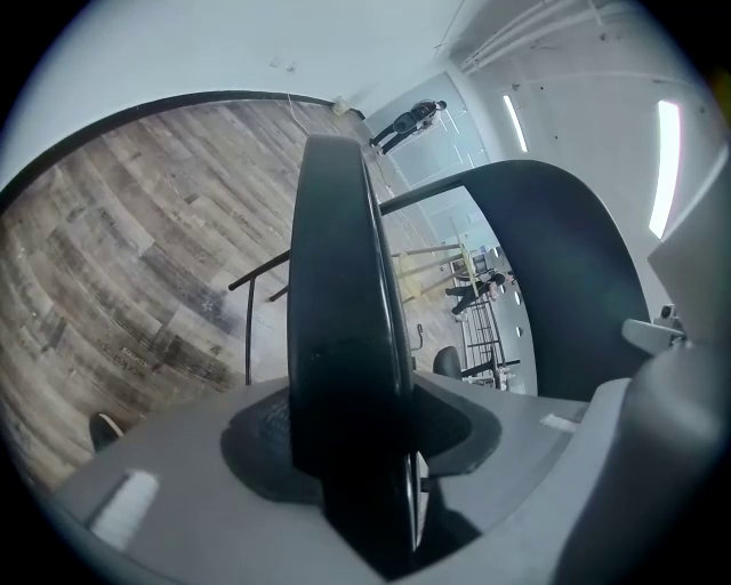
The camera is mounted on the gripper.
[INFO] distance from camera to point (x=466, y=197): 3.670 metres.
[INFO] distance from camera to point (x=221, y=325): 0.476 metres.
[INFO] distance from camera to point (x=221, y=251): 0.526 metres.
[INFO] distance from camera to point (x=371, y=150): 2.505 metres.
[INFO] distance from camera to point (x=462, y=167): 3.218 metres.
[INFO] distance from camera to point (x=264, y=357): 0.567 metres.
